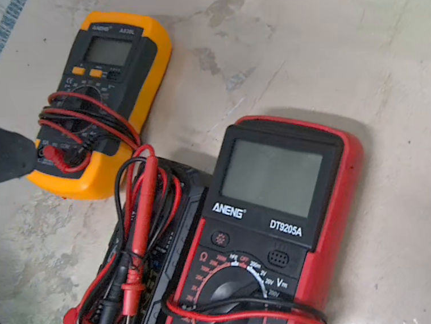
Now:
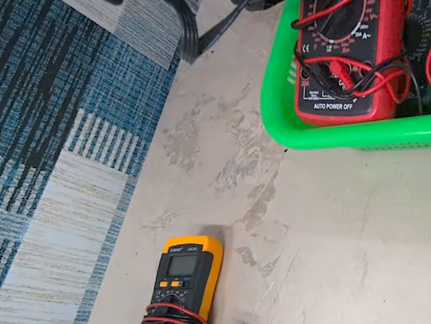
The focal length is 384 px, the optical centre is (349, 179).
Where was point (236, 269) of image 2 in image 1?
[190, 75]
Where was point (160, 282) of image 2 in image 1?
[73, 68]
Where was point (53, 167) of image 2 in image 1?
out of view
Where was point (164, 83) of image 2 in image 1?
out of view
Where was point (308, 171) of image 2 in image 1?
out of view
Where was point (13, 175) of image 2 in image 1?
out of view
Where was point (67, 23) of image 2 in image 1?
out of view
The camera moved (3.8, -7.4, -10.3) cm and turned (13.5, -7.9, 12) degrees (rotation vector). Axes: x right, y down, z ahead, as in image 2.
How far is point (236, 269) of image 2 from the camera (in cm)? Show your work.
Same point in image 1: (190, 75)
Lens distortion: small, but non-square pixels can throw off triangulation
Depth ≈ 44.2 cm
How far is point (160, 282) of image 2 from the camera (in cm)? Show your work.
Same point in image 1: (73, 68)
Lens distortion: small, but non-square pixels can throw off triangulation
Depth ≈ 44.3 cm
